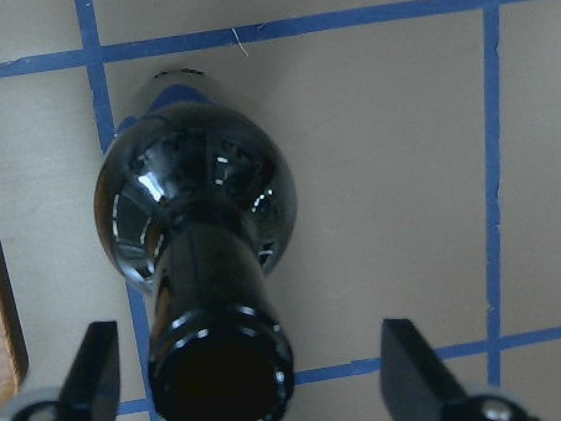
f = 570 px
Suppose someone pokes the bottle at <195, 199> so it slides right in the picture; does it go away from the centre or toward the centre of the frame?
=> toward the centre
Should the camera pan left to bring the bottle at <195, 199> to the centre of the shot?
=> yes
